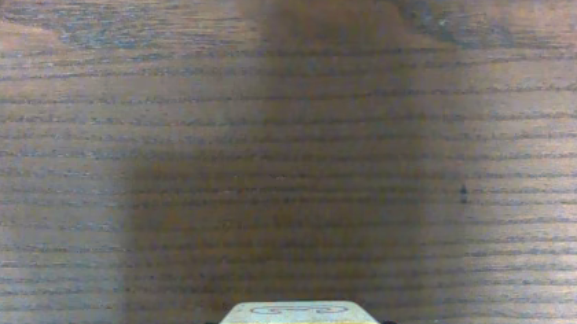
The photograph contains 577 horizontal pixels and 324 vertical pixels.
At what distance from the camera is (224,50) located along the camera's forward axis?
0.352 ft

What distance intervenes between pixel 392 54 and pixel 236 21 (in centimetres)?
3.8

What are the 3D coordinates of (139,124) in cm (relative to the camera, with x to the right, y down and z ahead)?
(-3.5, -0.9, 10.5)

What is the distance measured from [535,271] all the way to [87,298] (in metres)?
0.11

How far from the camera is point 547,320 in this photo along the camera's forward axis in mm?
108

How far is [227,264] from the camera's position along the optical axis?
10.4cm

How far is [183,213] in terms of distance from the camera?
10.4 centimetres

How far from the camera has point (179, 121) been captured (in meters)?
0.11

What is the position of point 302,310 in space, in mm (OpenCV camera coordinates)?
(3, 29, 86)

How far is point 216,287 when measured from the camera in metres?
0.10

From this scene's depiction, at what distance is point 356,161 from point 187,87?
44 mm

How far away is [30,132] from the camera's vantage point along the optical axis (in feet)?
0.34

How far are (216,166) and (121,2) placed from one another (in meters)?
0.04

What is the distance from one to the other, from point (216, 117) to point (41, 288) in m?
0.06

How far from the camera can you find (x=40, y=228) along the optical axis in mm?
102

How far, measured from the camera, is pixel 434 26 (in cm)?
11.1

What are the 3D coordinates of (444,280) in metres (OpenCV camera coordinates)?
(0.038, 0.029, 0.107)

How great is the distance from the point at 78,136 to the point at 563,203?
119 millimetres
